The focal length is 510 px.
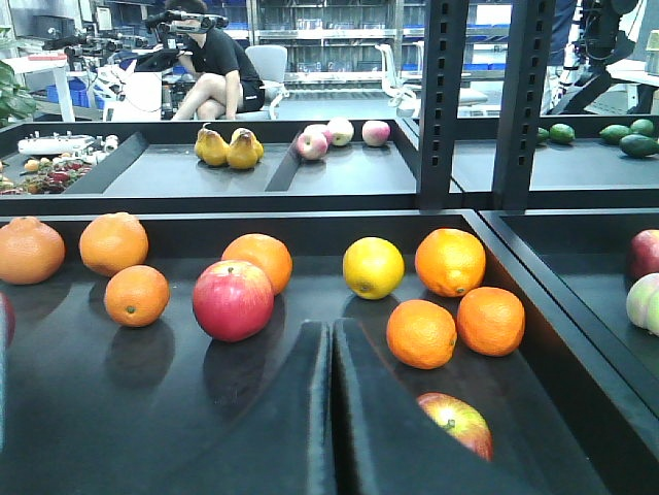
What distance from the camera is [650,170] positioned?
123.0 centimetres

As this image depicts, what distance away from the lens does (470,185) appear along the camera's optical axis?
952 mm

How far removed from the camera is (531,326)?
0.560 metres

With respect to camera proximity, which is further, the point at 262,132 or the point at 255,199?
the point at 262,132

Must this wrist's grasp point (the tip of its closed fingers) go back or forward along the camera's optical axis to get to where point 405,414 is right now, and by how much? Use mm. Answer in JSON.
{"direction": "back", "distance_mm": 41}

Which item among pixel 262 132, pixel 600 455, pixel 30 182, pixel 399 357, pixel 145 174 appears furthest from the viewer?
pixel 262 132

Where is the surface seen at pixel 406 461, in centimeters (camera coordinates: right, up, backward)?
(1.0, -2.9, -6.6)

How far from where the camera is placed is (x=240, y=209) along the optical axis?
0.914 meters

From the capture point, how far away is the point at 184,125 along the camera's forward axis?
5.008ft

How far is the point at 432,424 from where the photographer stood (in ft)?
0.247

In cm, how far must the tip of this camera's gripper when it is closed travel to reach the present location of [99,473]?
41.2

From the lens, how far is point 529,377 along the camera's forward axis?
0.547m

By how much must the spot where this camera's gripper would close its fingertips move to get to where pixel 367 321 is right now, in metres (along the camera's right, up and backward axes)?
(0.054, -0.082, -0.534)

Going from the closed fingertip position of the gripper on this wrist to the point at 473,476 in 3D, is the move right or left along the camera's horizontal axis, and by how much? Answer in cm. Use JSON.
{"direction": "right", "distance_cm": 1.8}

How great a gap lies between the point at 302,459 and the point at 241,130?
1368 millimetres

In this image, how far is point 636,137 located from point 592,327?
1.032 metres

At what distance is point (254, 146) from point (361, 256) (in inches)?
28.18

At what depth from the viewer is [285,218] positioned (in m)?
0.817

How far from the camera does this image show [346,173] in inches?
49.92

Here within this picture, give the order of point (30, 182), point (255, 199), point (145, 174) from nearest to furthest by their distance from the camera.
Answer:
1. point (255, 199)
2. point (30, 182)
3. point (145, 174)

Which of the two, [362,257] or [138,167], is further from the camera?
[138,167]

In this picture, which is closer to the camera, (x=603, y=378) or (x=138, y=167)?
(x=603, y=378)

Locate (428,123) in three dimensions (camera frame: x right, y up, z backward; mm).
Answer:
(162, 172, -798)

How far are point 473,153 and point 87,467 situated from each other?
1.231m

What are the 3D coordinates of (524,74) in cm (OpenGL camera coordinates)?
(29.6, 23.5, -76.1)

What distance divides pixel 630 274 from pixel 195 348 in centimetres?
61.5

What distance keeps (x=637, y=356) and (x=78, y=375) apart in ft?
2.020
